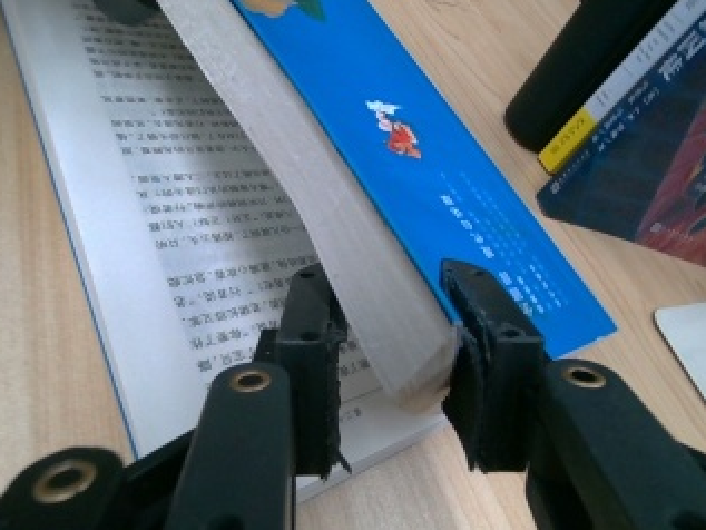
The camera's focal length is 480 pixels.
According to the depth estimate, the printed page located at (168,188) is 17.9 centimeters from the camera.
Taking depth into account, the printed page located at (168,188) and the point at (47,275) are 5.2 centimeters apart.
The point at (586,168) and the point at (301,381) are 21.9 centimeters apart.
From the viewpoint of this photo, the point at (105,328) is 14.3 centimeters away.
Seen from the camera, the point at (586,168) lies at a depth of 24.2 centimeters.
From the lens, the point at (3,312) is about 13.5 centimeters away.
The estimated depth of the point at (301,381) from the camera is 7.6 centimeters.
